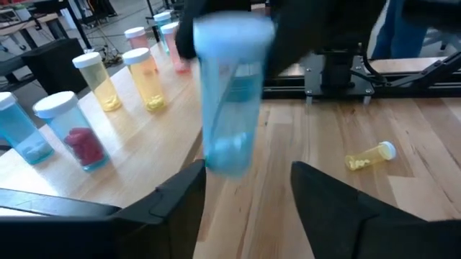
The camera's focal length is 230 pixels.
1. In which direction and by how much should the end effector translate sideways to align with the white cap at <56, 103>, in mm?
130 mm left
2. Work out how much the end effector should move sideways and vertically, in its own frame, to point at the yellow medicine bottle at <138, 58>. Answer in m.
0.098 m left; 0.045 m up
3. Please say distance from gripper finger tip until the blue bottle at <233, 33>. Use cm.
6.1 cm
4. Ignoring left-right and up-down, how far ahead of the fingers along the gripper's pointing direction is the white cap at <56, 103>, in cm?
5.7 cm
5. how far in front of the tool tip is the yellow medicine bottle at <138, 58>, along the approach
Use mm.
131 mm
